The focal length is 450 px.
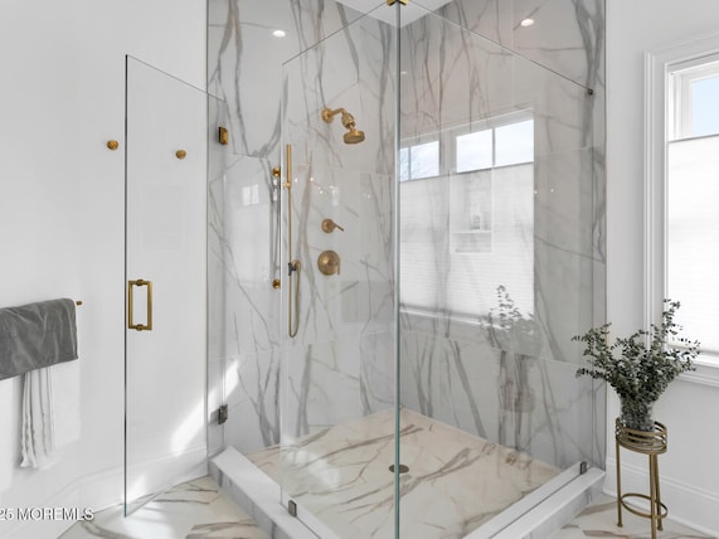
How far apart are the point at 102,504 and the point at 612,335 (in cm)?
257

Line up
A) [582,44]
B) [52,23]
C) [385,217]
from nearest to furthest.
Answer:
[385,217] < [52,23] < [582,44]

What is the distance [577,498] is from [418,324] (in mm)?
1229

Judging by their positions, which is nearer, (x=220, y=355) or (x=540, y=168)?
(x=540, y=168)

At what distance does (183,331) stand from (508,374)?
5.13 ft

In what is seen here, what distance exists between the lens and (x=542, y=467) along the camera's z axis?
204 centimetres

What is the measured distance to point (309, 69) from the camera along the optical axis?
174 cm

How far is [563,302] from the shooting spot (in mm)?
2124

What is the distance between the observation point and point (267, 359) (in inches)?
103

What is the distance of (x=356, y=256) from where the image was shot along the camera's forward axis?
64.6 inches

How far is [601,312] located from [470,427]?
38.1 inches

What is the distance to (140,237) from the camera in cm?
193

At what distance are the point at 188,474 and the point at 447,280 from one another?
173 centimetres

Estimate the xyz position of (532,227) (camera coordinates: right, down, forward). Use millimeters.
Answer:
(762, -186, 1956)

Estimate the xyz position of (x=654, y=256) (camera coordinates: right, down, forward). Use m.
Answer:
(1.34, -0.06, 2.01)

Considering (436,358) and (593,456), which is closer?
(436,358)

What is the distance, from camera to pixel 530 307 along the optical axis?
6.52 feet

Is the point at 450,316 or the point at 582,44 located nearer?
the point at 450,316

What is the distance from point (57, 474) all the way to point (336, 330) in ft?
4.58

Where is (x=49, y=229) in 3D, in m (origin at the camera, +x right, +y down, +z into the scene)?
(-1.29, -0.17, 1.89)

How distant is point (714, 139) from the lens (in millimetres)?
1848

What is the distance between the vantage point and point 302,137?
1.79 m

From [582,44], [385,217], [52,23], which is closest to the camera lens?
[385,217]
